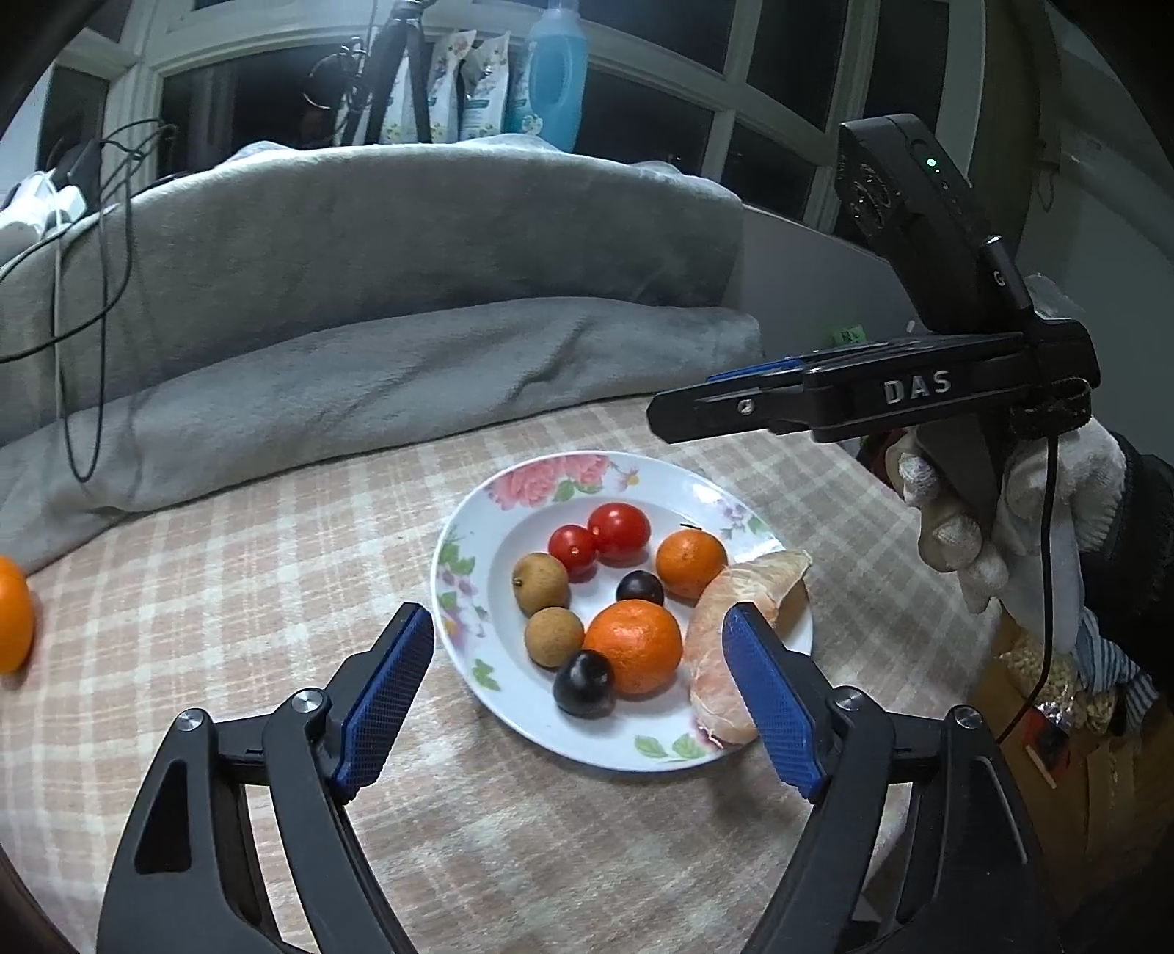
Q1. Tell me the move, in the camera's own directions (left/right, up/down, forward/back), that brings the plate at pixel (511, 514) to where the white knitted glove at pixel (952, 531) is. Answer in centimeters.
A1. Right by 17.9 cm, then down by 0.3 cm, then back by 9.7 cm.

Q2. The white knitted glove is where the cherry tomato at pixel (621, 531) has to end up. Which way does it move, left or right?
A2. Right.

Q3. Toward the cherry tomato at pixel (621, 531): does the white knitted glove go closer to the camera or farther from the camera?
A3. Farther.

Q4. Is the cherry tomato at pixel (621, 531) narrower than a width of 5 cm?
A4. Yes.

